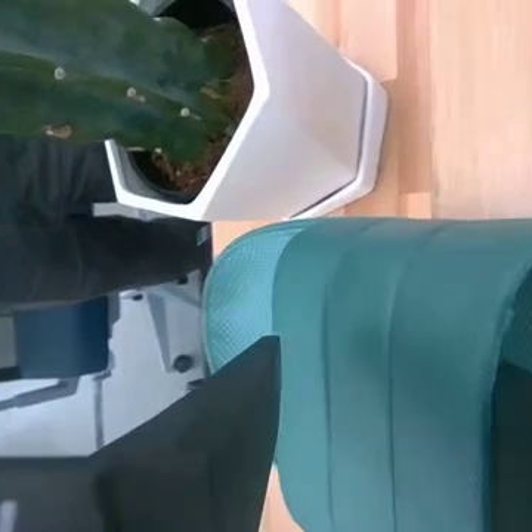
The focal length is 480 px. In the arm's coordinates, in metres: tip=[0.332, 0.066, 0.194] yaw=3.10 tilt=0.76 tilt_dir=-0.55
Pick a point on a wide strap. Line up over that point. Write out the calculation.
Wide strap: at (399, 355)
Going straight down, the gripper lands at: (378, 347)
Gap right in the picture ≈ 0.007 m
Gap up in the picture ≈ -0.001 m
Picture right, in the arm's axes = (cos(yaw), sin(yaw)) = (cos(3.10), sin(3.10)) = (-0.999, 0.042)
Picture up, in the arm's axes = (-sin(yaw), cos(yaw)) = (-0.042, -0.999)
Move = gap right × picture right + gap up × picture up = 0.007 × (-0.999, 0.042) + (-0.001) × (-0.042, -0.999) = (-0.007, 0.001) m
New position = tip + move = (0.332, 0.066) + (-0.007, 0.001) = (0.325, 0.067) m
Length of the move = √((-0.007)² + 0.001²) = 0.007 m
Already lined up (within 0.02 m)? 0.007 < 0.02, so yes
